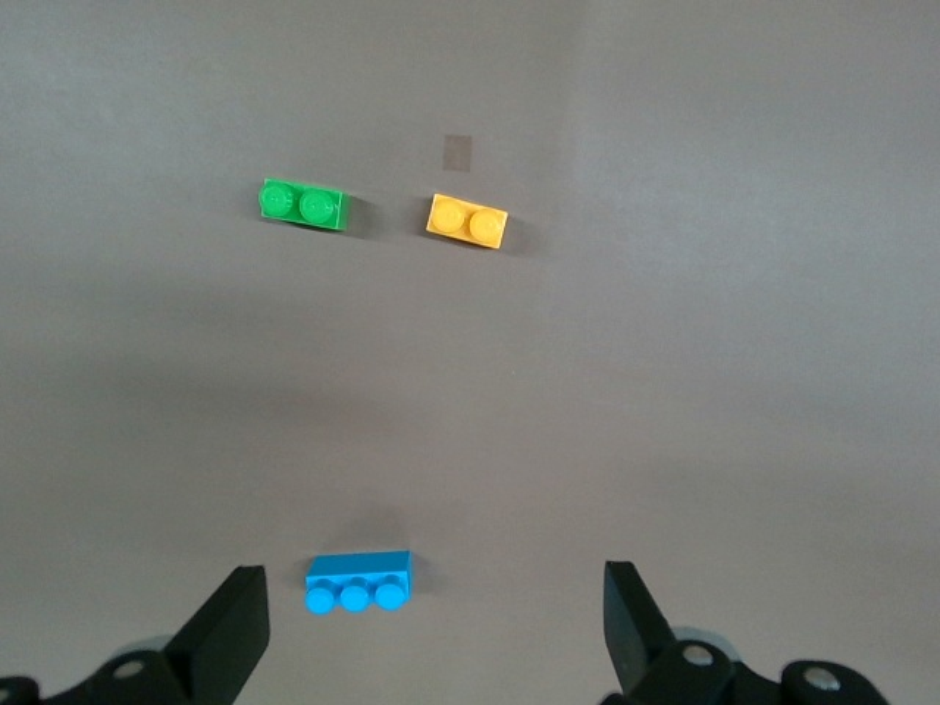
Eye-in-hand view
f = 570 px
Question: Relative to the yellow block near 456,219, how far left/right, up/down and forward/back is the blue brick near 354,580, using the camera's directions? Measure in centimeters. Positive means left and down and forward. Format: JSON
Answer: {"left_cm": 9.5, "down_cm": 31.5, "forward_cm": 6.7}

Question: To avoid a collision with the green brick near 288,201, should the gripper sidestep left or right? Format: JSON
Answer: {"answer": "right"}

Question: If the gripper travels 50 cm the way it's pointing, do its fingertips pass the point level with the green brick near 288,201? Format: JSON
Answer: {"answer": true}

